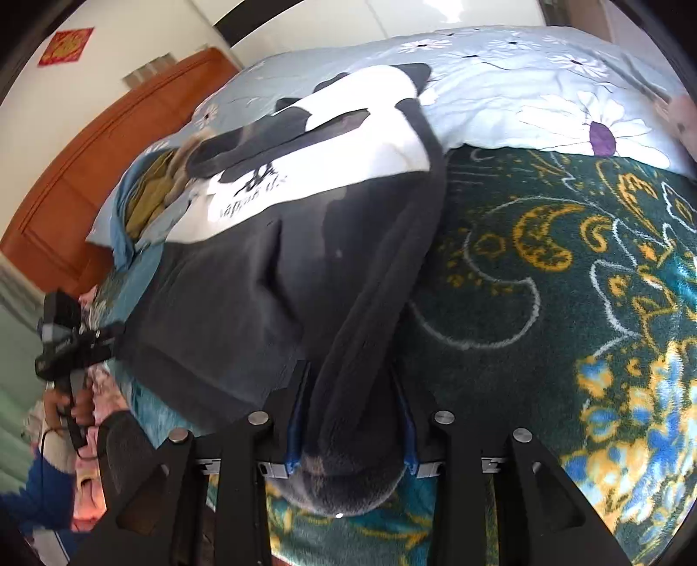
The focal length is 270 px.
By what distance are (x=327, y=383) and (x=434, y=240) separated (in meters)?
0.10

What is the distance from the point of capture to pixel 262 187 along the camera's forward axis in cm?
24.5

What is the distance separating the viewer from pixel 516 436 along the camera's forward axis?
2.41 inches

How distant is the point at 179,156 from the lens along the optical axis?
2.049 feet

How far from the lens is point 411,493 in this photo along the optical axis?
0.09 meters

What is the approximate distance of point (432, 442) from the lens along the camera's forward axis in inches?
2.69

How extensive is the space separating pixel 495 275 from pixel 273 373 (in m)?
0.12

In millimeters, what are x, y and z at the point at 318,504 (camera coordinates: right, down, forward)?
(-10, 73, 74)

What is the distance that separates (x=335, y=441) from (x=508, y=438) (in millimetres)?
60

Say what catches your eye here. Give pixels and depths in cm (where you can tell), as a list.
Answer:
- pale blue floral duvet (522,87)
- wooden headboard (87,173)
- hoodie (261,270): 17.0 cm

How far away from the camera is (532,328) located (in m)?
0.10

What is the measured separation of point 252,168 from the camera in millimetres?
282

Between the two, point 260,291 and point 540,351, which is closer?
point 540,351

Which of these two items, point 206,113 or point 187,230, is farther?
point 206,113

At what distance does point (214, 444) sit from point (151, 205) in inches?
30.16

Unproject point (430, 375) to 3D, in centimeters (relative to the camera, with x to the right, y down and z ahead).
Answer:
(3.7, 3.4, 11.1)

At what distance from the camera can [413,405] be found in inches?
3.32

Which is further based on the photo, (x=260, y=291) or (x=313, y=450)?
(x=260, y=291)
